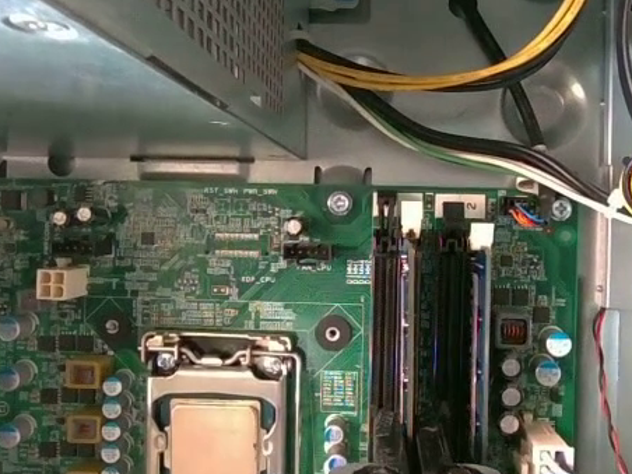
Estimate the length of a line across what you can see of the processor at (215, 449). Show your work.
Actual size ≈ 3.0 cm
Opposite edges: (170, 446), (261, 452)
Size in the image = √((261 - 170)² + (452 - 446)²) = 91 px
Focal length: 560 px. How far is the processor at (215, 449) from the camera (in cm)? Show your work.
Depth = focal length × actual size / size in the image = 560 × 3.0 / 91 = 18.5 cm
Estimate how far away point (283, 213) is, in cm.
18.5
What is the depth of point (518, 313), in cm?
17.9
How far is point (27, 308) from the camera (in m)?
0.19
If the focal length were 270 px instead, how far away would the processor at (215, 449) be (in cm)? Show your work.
Depth = focal length × actual size / size in the image = 270 × 3.0 / 91 = 8.9 cm
